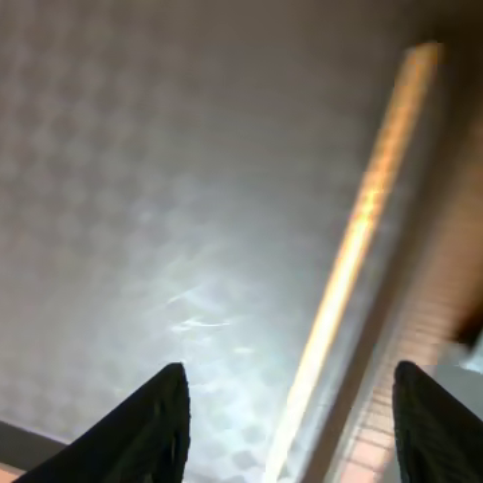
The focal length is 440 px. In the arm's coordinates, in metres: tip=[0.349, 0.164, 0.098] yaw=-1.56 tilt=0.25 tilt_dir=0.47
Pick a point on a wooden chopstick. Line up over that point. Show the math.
Wooden chopstick: at (361, 242)
Spot straight below the gripper: (310, 268)
Error right in the picture ≈ 0.022 m
Error up in the picture ≈ 0.013 m
Picture right, in the arm's axes = (cos(yaw), sin(yaw)) = (cos(-1.56), sin(-1.56)) = (0.011, -1.000)
Picture up, in the arm's axes = (-sin(yaw), cos(yaw)) = (1.000, 0.011)
Move = error right × picture right + error up × picture up = 0.022 × (0.011, -1.000) + 0.013 × (1.000, 0.011) = (0.013, -0.022) m
Goal = tip + move = (0.349, 0.164) + (0.013, -0.022) = (0.362, 0.142) m
Length of the move = √(0.013² + (-0.022)²) = 0.026 m
Lined up already (within 0.02 m)? 0.026 ≥ 0.02, so no
